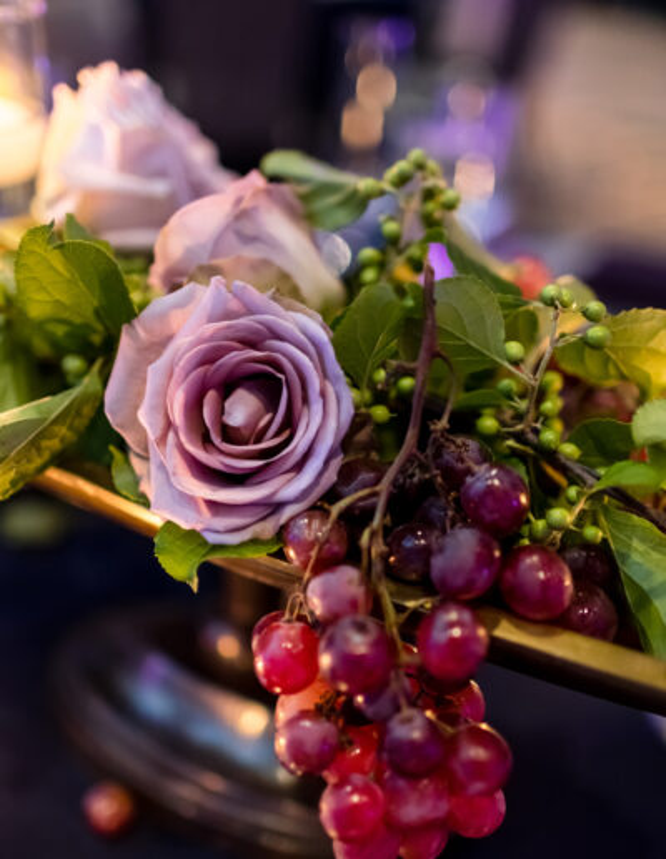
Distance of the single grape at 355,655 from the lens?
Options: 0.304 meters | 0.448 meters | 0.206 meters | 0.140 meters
0.304 meters
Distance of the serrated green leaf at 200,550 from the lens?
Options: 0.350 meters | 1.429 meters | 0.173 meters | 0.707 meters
0.350 meters
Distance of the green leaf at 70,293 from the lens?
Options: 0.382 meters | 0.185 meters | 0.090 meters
0.382 meters
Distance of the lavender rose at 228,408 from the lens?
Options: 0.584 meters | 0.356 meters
0.356 meters
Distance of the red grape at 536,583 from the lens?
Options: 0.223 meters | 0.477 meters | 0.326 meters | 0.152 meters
0.326 meters
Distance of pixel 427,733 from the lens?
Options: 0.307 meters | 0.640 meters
0.307 meters
